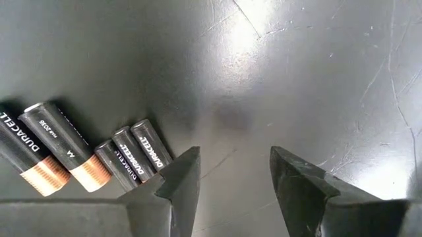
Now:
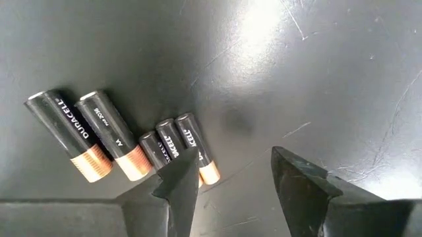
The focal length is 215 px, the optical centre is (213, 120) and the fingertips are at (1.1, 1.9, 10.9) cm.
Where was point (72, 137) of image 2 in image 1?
[20, 151]
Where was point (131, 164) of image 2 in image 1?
[87, 175]
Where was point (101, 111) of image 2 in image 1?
[49, 123]
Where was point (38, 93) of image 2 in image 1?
out of view
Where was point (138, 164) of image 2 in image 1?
[94, 174]
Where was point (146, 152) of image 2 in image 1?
[103, 161]
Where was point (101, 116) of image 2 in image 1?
[48, 128]
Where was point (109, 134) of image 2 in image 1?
[59, 146]
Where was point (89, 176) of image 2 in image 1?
[43, 190]
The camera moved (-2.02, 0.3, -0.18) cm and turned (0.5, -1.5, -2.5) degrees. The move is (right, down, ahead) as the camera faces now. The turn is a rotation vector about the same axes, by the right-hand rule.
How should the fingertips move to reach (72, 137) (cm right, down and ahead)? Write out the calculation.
Same point in image 1: (20, 151)
Lens distortion: small
With the camera's turn undone = (20, 151) rotated by (-0.5, 1.5, 2.5) degrees = (29, 144)
Shift in x = 29 - 72 = -43 px
Pixels from centre = 29 - 213 = -184 px
Depth = (focal length · move right - pixels from centre · move ahead) / shift = (215 · (-2.02) - (-184) · (-0.18)) / (-43) = (-434.3 - 33.12) / (-43) = -467.42 / (-43) = 10.9 cm
Right of the camera = (x - centre x) · depth / focal length = (72 - 213) · 10.9 / 215 = -7.1 cm
Down from the camera = (y - centre y) · depth / focal length = (137 - 120) · 10.9 / 215 = 0.9 cm
Offset = (right, down, depth) - fingertips = (-7.1, 0.9, 10.9) - (1.1, 1.9, 10.9) = (-8.2, -1.0, 0.0) cm
Between the fingers? no
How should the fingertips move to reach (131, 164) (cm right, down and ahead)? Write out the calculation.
Same point in image 1: (87, 175)
Lens distortion: small
With the camera's turn undone = (87, 175) rotated by (-0.5, 1.5, 2.5) degrees = (92, 171)
Shift in x = 92 - 131 = -39 px
Pixels from centre = 92 - 213 = -121 px
Depth = (focal length · move right - pixels from centre · move ahead) / shift = (215 · (-2.02) - (-121) · (-0.18)) / (-39) = (-434.3 - 21.78) / (-39) = -456.08 / (-39) = 11.7 cm
Right of the camera = (x - centre x) · depth / focal length = (131 - 213) · 11.7 / 215 = -4.5 cm
Down from the camera = (y - centre y) · depth / focal length = (164 - 120) · 11.7 / 215 = 2.4 cm
Offset = (right, down, depth) - fingertips = (-4.5, 2.4, 11.7) - (1.1, 1.9, 10.9) = (-5.6, 0.5, 0.8) cm
Between the fingers? no
